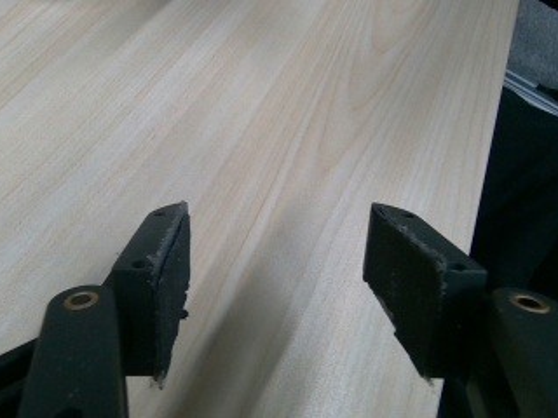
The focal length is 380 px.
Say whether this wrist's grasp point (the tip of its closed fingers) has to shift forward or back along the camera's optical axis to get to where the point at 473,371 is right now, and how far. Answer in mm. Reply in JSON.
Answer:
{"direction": "back", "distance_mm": 41}

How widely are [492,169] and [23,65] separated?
1.000 feet

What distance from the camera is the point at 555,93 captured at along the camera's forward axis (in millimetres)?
1267

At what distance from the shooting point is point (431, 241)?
0.269 ft

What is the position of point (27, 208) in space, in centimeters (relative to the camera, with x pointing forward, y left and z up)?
(12.2, 8.6, 0.0)

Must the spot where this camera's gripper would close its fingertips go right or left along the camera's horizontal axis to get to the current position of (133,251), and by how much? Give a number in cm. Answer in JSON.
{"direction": "left", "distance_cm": 2.9}

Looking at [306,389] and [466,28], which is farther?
[466,28]

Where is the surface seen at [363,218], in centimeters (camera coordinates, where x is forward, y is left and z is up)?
(15.7, -3.4, -0.4)

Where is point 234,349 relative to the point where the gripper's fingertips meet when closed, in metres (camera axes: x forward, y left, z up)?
(0.010, 0.014, -0.039)

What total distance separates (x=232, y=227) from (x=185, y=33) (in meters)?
0.096

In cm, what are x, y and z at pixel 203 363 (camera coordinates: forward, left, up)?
(11.9, 2.4, -4.9)

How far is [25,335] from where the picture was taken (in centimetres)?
10.8

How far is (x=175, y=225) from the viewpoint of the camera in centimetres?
8.5

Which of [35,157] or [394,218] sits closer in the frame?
[394,218]

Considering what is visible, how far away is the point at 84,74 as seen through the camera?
5.83 inches

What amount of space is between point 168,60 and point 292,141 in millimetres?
65

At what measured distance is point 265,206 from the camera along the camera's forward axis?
0.483 feet

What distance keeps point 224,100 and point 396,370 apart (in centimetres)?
12.5

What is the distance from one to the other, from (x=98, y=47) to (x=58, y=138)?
0.156 feet

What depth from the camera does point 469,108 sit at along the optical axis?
7.91 inches

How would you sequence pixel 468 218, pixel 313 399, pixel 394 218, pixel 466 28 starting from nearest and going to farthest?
pixel 394 218 < pixel 313 399 < pixel 468 218 < pixel 466 28

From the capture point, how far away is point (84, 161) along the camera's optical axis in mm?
134

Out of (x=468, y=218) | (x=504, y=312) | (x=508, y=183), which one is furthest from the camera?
(x=508, y=183)

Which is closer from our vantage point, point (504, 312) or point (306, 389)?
point (504, 312)

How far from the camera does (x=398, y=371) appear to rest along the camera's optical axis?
0.136m

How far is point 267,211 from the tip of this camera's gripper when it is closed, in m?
0.034
